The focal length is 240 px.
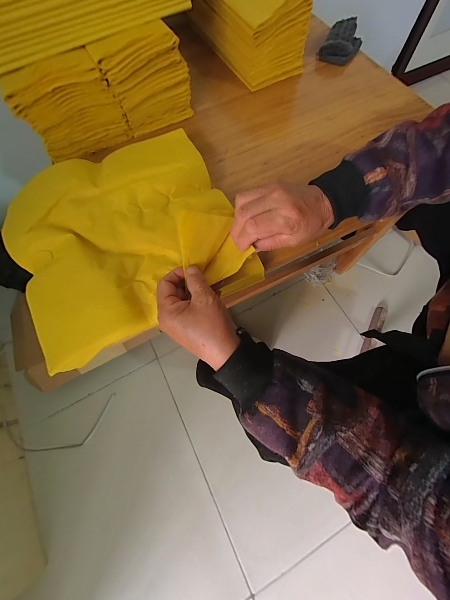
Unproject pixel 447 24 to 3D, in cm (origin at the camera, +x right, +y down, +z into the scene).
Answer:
(95.3, -118.5, 86.4)

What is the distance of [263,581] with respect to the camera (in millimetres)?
591

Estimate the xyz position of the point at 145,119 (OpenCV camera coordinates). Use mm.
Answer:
(-139, -325, 401)

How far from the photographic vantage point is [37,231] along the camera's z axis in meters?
0.33

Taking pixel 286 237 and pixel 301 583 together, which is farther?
pixel 301 583

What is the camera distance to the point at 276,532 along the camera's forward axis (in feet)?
2.02

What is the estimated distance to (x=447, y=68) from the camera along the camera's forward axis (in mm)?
1030

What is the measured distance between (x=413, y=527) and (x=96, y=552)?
2.639ft

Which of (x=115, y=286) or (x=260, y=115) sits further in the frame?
(x=260, y=115)

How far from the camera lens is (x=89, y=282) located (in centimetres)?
28.6

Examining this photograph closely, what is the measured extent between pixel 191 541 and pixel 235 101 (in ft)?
3.34

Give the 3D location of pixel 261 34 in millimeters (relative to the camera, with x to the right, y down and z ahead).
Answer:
(61, -442, 352)

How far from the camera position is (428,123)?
228 millimetres

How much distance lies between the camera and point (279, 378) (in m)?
0.23

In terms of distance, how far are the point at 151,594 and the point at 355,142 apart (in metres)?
1.05

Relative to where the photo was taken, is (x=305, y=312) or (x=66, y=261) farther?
(x=305, y=312)

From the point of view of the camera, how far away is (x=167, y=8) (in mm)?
320

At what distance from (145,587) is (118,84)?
1031 mm

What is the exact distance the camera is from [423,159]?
0.735ft

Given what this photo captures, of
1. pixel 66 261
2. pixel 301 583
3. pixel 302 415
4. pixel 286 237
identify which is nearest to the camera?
pixel 302 415

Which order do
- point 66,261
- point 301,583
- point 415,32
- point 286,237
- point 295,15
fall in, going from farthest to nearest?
point 415,32 > point 301,583 > point 295,15 > point 66,261 > point 286,237

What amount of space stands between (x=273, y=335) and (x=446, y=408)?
0.57 meters

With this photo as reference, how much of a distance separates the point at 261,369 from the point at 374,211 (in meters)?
0.22
